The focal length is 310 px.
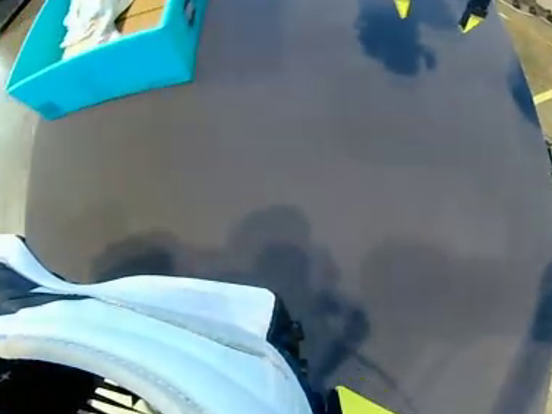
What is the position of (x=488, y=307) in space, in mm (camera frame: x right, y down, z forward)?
(330, 144, 380)

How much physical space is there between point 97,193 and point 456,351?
0.606 meters

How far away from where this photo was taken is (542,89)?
131.5cm

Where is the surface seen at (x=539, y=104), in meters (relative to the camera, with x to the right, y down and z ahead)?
(1.520, -0.735, 1.294)

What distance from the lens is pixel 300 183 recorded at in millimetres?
422

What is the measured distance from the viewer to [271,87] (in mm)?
452

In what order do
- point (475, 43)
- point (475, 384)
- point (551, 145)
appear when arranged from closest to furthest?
1. point (475, 384)
2. point (475, 43)
3. point (551, 145)

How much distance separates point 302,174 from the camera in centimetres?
42.4

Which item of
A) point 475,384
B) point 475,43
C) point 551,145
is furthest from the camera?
point 551,145

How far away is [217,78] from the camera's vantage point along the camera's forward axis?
458mm

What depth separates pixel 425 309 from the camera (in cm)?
38.5

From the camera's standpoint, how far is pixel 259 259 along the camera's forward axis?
40.4 centimetres

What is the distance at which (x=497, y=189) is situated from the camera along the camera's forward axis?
41.4 centimetres

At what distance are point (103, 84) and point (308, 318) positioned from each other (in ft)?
1.554

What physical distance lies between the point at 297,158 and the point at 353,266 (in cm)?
16.7

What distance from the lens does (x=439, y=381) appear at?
0.362 m

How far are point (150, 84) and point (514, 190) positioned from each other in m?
0.621

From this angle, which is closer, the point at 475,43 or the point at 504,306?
the point at 504,306

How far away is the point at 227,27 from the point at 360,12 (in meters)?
0.238

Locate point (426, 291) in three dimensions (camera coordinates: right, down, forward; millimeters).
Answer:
(214, 115, 389)

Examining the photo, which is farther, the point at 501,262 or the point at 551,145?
the point at 551,145

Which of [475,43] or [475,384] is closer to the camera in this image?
[475,384]

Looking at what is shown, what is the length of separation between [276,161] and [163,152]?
16.8 cm
